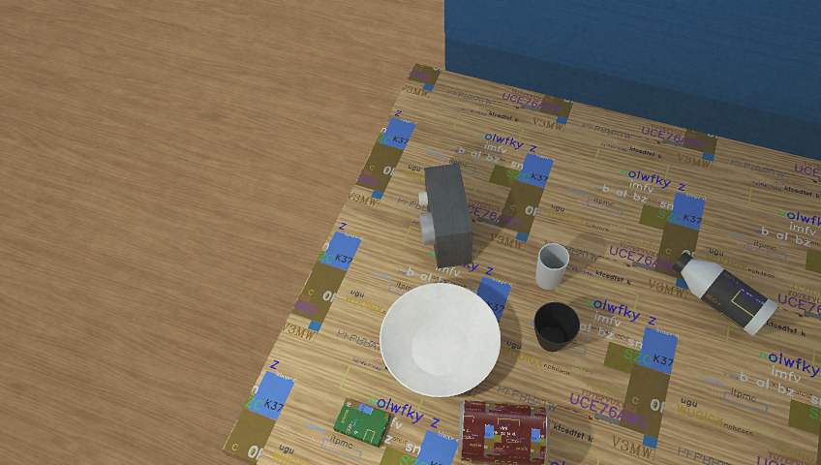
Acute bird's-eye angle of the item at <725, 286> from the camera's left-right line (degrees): 44
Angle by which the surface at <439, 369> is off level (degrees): 0
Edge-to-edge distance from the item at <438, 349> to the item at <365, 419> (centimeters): 4.6
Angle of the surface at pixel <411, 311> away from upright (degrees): 47
